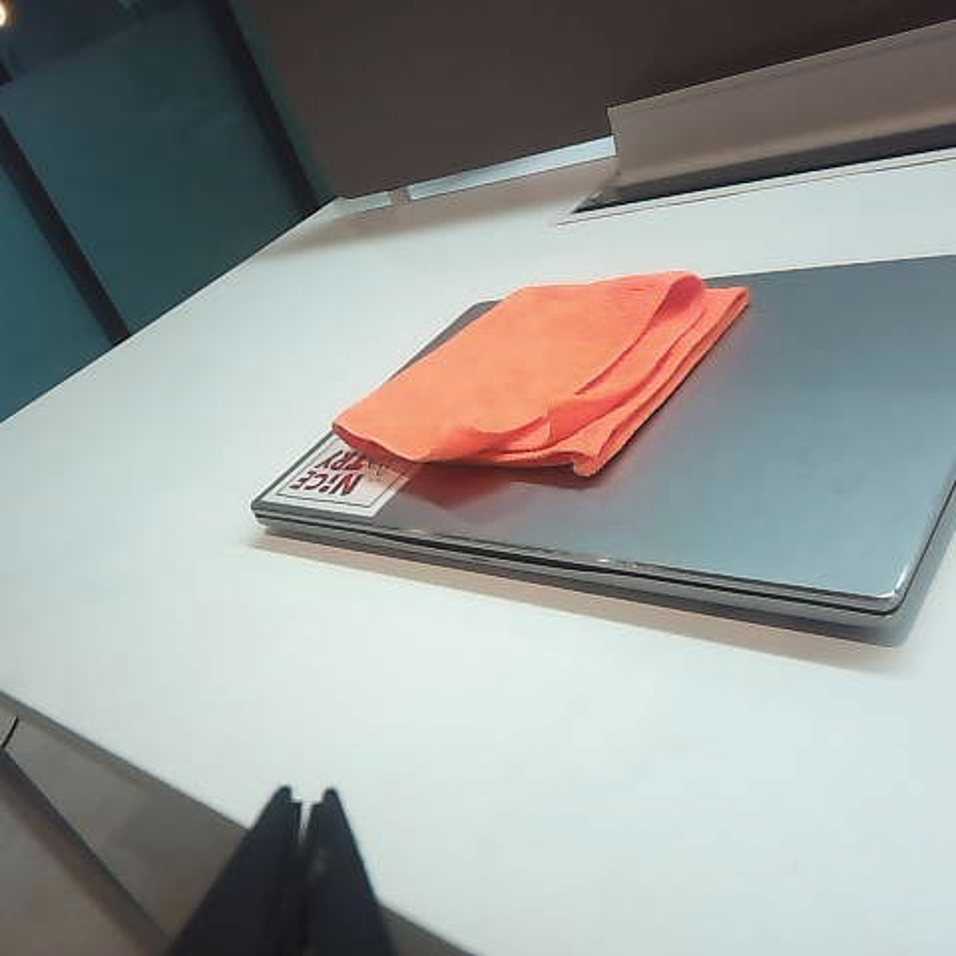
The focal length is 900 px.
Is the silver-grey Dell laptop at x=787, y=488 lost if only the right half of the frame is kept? No
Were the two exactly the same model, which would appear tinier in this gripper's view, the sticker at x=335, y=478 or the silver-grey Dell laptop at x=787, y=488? The sticker
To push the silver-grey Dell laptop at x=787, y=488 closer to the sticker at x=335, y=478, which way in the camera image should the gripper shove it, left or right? Left
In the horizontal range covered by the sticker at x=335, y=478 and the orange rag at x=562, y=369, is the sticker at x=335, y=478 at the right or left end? Left
